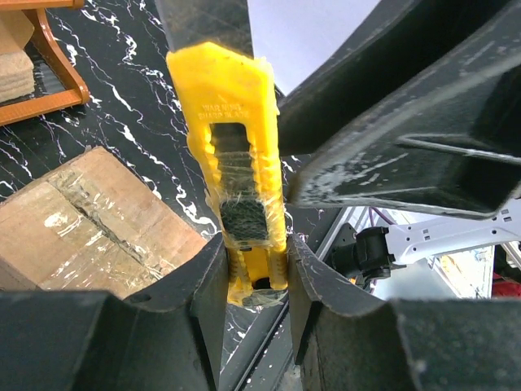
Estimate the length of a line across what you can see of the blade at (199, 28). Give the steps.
Actual span ≈ 1.7 cm
Endpoints: (164, 28), (249, 28)
Span in pixels = 249 - 164 = 85 px
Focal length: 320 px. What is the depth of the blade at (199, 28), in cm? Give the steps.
Depth = focal length * actual span / span in pixels = 320 * 1.7 / 85 = 6.4 cm
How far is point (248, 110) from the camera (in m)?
0.074
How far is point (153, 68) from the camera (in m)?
0.580
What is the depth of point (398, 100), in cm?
8.8
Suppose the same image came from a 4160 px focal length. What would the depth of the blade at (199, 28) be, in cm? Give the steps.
Depth = focal length * actual span / span in pixels = 4160 * 1.7 / 85 = 83.2 cm
